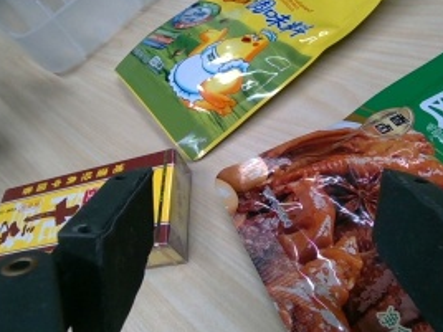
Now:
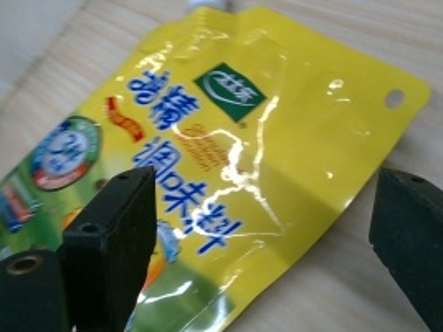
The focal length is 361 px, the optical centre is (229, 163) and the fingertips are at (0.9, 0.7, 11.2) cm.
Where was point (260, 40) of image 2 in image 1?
out of view
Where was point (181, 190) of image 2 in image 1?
[276, 18]
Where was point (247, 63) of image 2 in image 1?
out of view
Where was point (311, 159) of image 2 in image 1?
out of view
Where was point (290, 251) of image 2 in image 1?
[343, 31]
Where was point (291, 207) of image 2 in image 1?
[343, 17]
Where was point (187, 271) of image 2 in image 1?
[284, 45]
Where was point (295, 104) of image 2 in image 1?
out of view
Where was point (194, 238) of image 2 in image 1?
[286, 32]
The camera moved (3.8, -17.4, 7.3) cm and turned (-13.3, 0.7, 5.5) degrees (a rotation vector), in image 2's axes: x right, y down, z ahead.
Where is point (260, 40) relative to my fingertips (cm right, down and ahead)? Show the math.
Same point in image 1: out of view, so can't triangulate
Depth ≈ 17.3 cm
Right of the camera = (x - centre x) × depth / focal length = (260 - 229) × 17.3 / 361 = 1.5 cm
Down from the camera = (y - centre y) × depth / focal length = (40 - 163) × 17.3 / 361 = -5.9 cm
From the fingertips = (right, down, depth) - fingertips = (1.5, -5.9, 17.3) - (0.9, 0.7, 11.2) = (0.6, -6.6, 6.1) cm
Between the fingers? no
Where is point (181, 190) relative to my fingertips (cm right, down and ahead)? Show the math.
Same point in image 1: (276, 18)
Lens distortion: small
Without the rotation = (276, 18) rotated by (13.3, -0.7, -5.5) degrees = (257, -96)
Parallax in y = -96 - 190 = -286 px
Pixels from centre = -96 - 163 = -259 px
Depth = (focal length × move down - pixels from centre × move ahead) / parallax = (361 × (-17.4) - (-259) × 7.3) / (-286) = (-6281.4 - (-1890.7)) / (-286) = -4390.7 / (-286) = 15.4 cm
Right of the camera = (x - centre x) × depth / focal length = (181 - 229) × 15.4 / 361 = -2.0 cm
Down from the camera = (y - centre y) × depth / focal length = (190 - 163) × 15.4 / 361 = 1.2 cm
From the fingertips = (right, down, depth) - fingertips = (-2.0, 1.2, 15.4) - (0.9, 0.7, 11.2) = (-2.9, 0.5, 4.2) cm
Between the fingers? no
